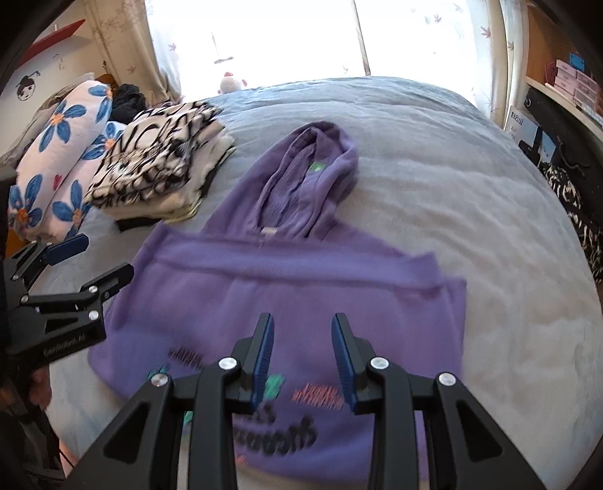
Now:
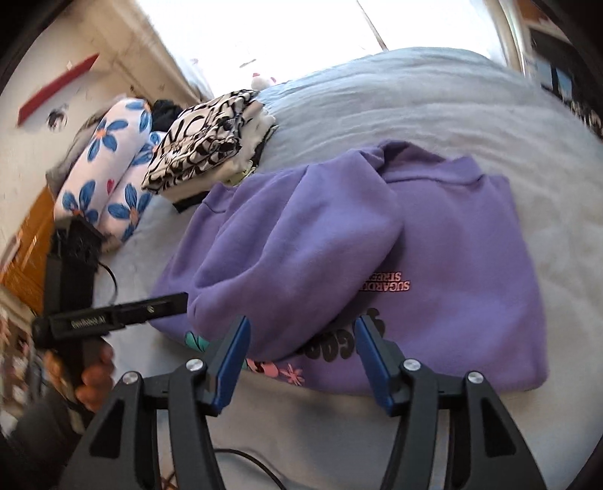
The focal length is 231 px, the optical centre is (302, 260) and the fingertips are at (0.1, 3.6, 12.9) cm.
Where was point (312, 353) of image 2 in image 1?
[253, 447]
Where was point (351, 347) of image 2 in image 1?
[287, 446]
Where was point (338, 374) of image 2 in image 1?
[276, 463]
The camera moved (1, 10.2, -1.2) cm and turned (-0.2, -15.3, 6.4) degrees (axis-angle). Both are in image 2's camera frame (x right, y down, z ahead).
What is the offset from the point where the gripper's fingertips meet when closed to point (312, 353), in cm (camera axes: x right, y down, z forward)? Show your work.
Same point in image 1: (253, 447)
Lens distortion: too large to triangulate
Depth by eye ≈ 17.8 cm
Right of the camera ≈ 0.8 cm
Down from the camera ≈ 7.6 cm
From the fingertips = (right, down, depth) - fingertips = (0.8, 7.6, 17.8) - (0.1, 3.6, 12.9) = (0.7, 4.0, 4.9) cm
Between the fingers? no
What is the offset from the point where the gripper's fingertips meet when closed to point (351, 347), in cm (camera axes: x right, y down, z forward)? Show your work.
Same point in image 1: (287, 446)
Lens distortion: too large to triangulate
Depth by eye ≈ 16.8 cm
Right of the camera ≈ 3.8 cm
Down from the camera ≈ 6.8 cm
From the fingertips = (right, down, depth) - fingertips = (3.8, 6.8, 16.8) - (0.1, 3.6, 12.9) = (3.7, 3.2, 3.9) cm
Between the fingers? no
